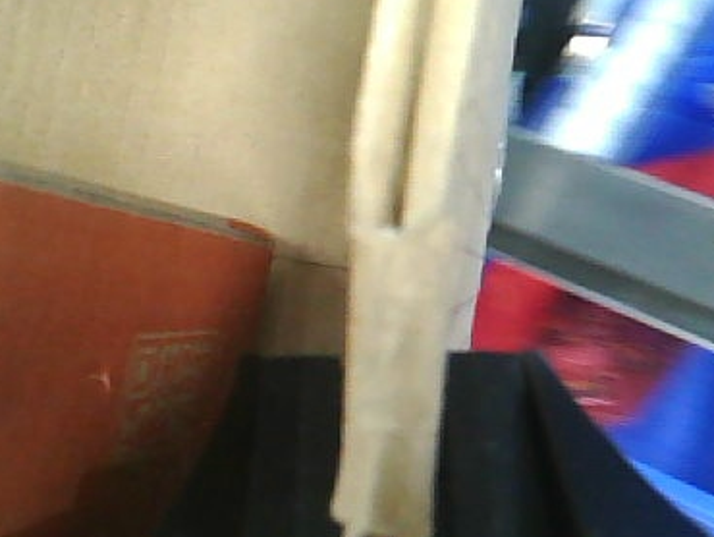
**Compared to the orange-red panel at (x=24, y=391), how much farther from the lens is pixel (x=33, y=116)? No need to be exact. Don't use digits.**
six inches

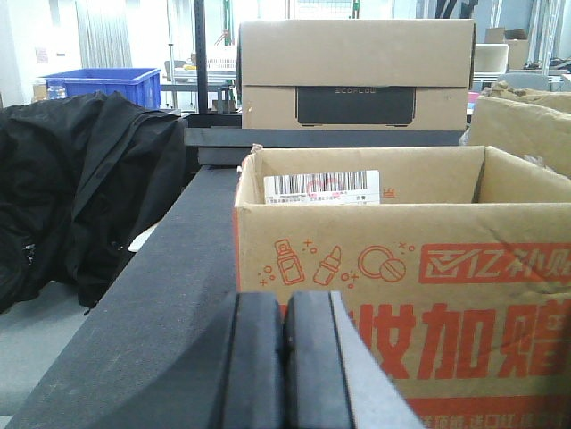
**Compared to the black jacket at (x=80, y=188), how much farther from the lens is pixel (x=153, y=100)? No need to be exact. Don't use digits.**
twenty-eight inches

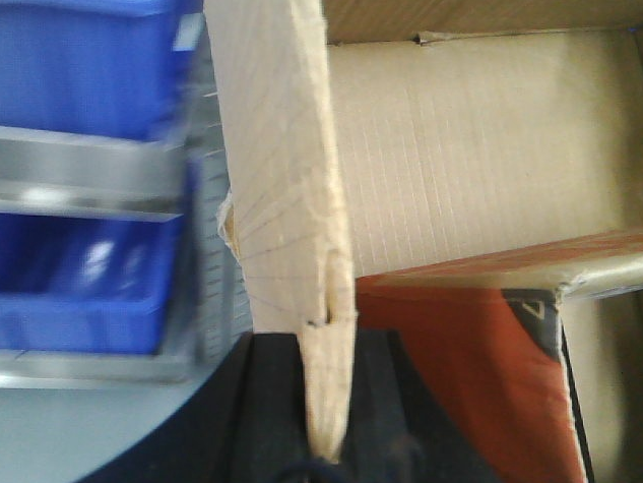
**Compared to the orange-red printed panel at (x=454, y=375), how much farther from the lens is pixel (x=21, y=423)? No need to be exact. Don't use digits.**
thirty-one inches

